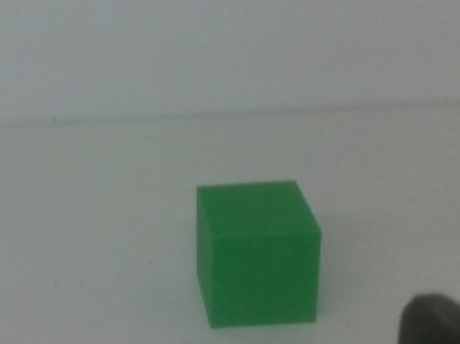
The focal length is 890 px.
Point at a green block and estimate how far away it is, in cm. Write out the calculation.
Pixel: (256, 221)
Edges: (255, 183), (263, 322)
Span in the image = √((263 - 255)² + (322 - 183)²) = 139 px
True span ≈ 6.9 cm
Distance = focal length · true span / span in the image = 890 · 6.9 / 139 = 44.2 cm
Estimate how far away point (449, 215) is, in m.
0.52
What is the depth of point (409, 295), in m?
0.45
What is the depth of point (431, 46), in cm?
64.5
